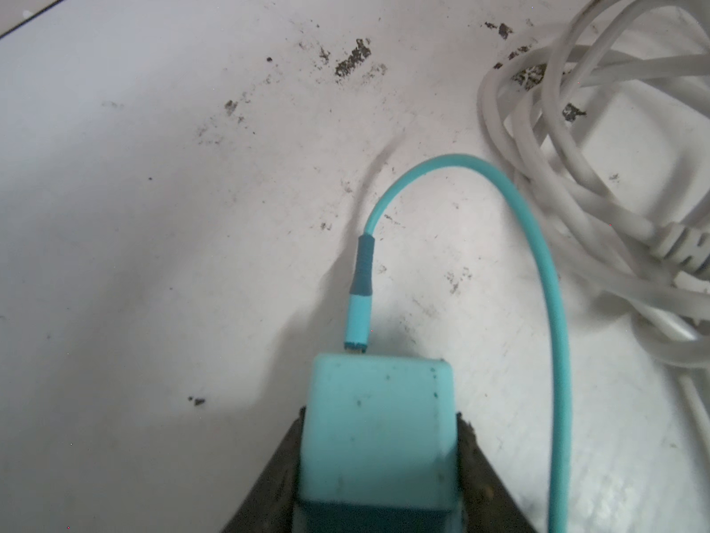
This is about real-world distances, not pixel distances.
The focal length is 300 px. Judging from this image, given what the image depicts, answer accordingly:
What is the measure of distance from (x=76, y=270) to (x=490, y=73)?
0.640 feet

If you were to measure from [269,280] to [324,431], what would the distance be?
0.189 feet

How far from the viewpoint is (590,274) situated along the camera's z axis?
0.304ft

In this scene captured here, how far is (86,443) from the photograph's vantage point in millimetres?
105

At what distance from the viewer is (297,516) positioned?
0.07m

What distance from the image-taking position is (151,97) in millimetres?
146

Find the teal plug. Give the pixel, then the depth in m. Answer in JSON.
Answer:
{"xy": [375, 415], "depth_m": 0.078}

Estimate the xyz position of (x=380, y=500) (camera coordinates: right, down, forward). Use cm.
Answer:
(0.6, 5.2, 7.2)

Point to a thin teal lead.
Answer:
(550, 285)

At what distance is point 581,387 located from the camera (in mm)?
98

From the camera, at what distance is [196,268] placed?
4.71 inches

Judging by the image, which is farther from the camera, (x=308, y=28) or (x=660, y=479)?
(x=308, y=28)

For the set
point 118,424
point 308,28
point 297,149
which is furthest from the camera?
point 308,28

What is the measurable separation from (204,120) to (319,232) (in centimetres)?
7.6

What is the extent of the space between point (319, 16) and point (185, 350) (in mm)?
162

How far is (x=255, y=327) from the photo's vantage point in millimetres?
112

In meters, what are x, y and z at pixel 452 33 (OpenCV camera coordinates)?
(0.051, -0.113, 0.149)

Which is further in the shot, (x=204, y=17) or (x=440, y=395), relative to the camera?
(x=204, y=17)

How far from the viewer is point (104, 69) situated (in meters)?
0.15
